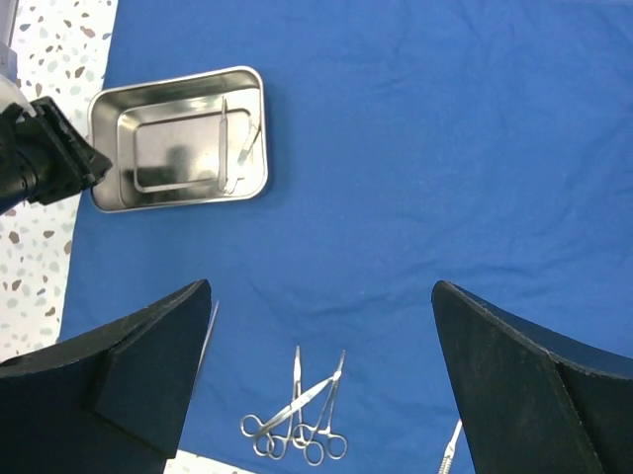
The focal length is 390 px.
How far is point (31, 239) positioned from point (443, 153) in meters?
0.590

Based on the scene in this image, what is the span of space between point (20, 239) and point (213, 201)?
1.095 feet

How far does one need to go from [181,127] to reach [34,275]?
0.311 metres

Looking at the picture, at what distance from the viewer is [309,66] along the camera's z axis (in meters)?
0.485

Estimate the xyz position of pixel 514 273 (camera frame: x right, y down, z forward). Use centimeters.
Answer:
(20.9, 3.3, 42.4)

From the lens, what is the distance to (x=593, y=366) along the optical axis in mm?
66

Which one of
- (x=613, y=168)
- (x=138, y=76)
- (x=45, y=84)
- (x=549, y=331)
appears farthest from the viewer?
(x=45, y=84)

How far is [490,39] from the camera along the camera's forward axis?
0.442 m

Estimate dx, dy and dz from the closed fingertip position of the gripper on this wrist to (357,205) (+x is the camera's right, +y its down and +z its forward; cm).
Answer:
(4.1, -6.2, 31.5)

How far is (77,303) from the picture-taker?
21.20 inches

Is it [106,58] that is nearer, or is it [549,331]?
[549,331]

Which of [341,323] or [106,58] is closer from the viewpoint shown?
[341,323]

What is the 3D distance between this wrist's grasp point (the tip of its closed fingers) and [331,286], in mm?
318

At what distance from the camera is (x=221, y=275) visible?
0.496 m

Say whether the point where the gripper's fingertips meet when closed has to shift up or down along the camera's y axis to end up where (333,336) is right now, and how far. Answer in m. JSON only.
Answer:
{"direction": "down", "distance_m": 0.093}

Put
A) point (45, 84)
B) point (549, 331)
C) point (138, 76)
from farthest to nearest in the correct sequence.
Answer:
point (45, 84)
point (138, 76)
point (549, 331)

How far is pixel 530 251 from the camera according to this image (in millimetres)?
422

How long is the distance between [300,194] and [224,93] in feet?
0.562

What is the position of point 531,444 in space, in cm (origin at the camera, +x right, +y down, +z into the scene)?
(4.3, 4.2, 8.0)

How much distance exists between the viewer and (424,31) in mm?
457

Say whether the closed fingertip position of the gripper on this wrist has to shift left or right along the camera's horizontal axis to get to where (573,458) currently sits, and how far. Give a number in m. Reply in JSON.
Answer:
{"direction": "right", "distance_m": 0.046}

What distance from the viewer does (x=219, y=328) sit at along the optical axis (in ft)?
1.617

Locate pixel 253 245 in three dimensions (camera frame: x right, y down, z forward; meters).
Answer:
(-0.089, 0.003, 0.490)

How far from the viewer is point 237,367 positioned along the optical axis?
1.593 feet

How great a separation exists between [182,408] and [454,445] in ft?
1.317

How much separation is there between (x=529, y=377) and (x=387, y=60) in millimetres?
459
